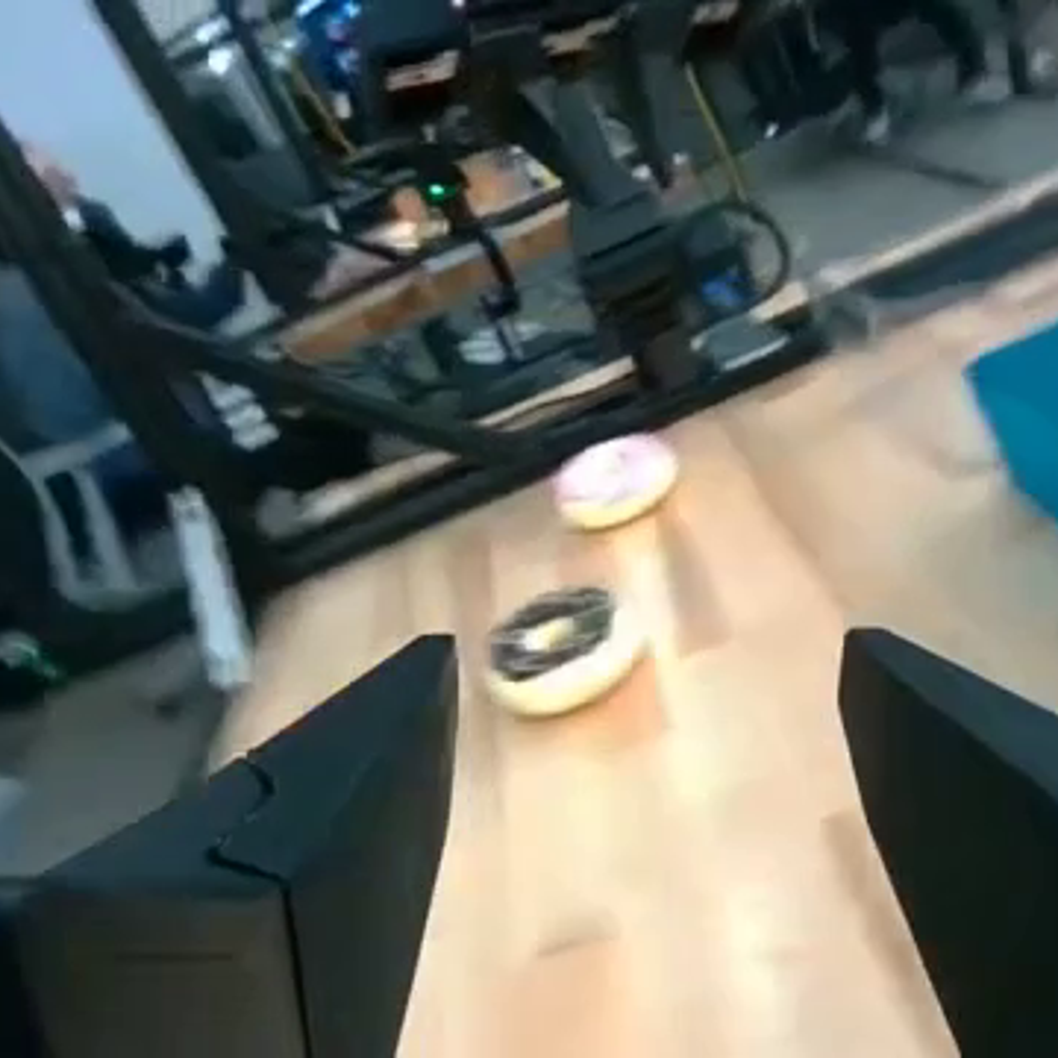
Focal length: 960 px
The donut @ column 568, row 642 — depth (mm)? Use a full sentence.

The picture puts the donut @ column 568, row 642 at a depth of 484 mm.

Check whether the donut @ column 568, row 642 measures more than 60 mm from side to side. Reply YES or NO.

YES

